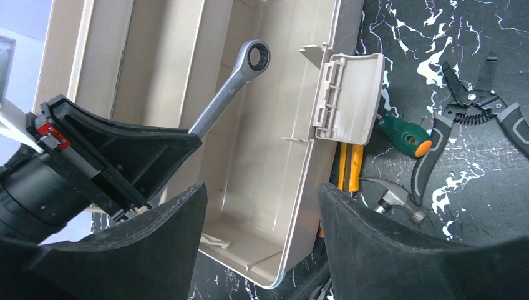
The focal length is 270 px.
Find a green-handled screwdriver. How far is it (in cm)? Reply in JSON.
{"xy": [407, 134], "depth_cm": 29.1}
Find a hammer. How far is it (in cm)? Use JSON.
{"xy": [395, 196], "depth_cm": 30.8}
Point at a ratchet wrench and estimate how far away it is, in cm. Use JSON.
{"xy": [247, 71], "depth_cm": 25.3}
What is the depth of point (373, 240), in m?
0.07
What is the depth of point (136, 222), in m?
0.09
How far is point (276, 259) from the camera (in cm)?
34.5
